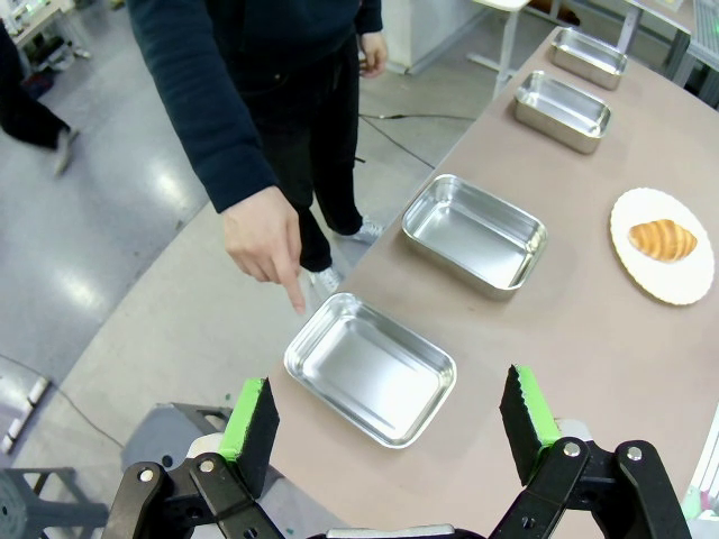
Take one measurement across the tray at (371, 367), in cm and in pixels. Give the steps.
True size ≈ 13.1 cm
Edge pixels: (338, 411), (402, 325)
Size in pixels = √((402 - 338)² + (411 - 325)²) = 107 px
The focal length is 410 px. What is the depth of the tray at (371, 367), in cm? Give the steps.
Depth = focal length · true size / size in pixels = 410 · 13.1 / 107 = 50.2 cm
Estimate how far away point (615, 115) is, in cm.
69.9
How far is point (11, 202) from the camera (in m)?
2.053
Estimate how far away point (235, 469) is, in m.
0.097
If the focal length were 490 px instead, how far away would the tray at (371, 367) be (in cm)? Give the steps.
Depth = focal length · true size / size in pixels = 490 · 13.1 / 107 = 60.0 cm
